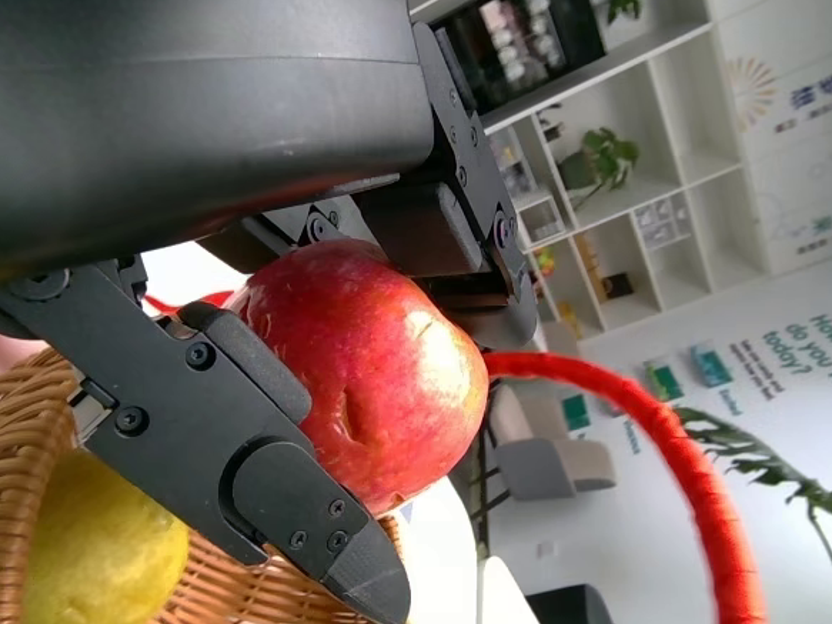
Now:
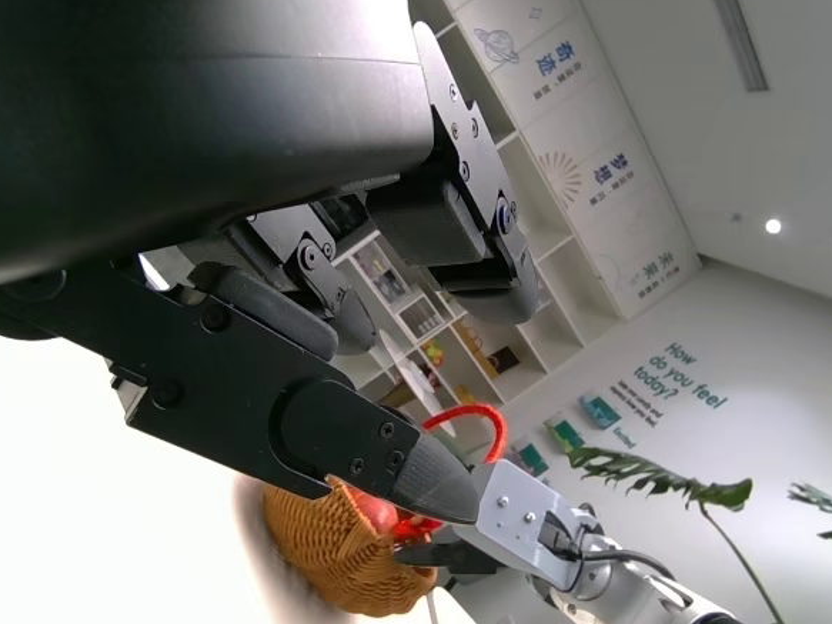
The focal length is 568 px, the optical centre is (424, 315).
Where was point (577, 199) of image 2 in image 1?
[760, 122]
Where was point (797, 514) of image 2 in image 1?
out of view
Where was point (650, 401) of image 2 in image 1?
[773, 372]
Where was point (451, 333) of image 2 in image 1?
[569, 245]
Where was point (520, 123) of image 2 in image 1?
[718, 13]
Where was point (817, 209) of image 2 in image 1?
out of view
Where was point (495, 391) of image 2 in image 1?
[599, 317]
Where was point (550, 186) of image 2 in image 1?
[731, 100]
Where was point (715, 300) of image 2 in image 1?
out of view
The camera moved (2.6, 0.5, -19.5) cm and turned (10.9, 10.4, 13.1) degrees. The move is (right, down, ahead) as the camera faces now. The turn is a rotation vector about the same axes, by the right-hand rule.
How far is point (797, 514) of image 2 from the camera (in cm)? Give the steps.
Same point in image 1: out of view, so can't triangulate
Depth ≈ 244.2 cm
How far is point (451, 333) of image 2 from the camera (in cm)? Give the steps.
Same point in image 1: (569, 245)
Lens distortion: small
With the camera's turn undone = (569, 245) rotated by (-10.9, -10.4, -13.1) degrees = (456, 335)
Parallax in x = 456 - 451 = 5 px, too small to triangulate
Depth ≈ 422.3 cm
